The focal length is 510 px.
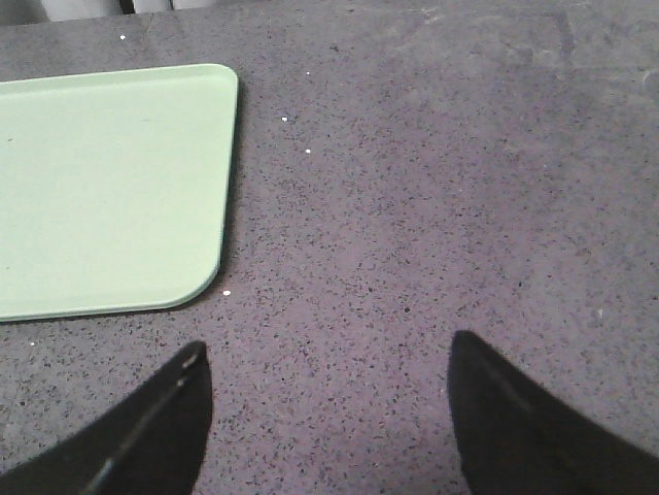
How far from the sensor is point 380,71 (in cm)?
47.8

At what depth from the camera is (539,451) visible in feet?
0.233

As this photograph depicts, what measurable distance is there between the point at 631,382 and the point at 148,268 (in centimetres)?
30.2

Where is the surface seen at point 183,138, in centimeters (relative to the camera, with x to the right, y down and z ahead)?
(-12.1, -8.2, 43.3)

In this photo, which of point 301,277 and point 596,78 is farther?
point 596,78

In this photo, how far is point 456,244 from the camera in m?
0.345

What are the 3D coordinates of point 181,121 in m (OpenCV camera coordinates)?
(-0.128, -0.101, 0.449)

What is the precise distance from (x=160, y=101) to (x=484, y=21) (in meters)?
0.331

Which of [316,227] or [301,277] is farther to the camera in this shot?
[316,227]

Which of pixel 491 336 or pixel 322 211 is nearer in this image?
pixel 491 336

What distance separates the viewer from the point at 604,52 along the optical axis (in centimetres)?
46.9

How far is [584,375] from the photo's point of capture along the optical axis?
11.11 inches

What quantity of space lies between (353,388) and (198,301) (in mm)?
117

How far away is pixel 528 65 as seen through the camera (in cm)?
46.5

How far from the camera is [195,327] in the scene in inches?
12.62

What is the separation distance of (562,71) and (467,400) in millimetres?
436

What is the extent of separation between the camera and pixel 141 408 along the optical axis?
0.084 m

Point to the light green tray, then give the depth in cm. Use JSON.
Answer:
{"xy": [104, 197], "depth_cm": 39.6}
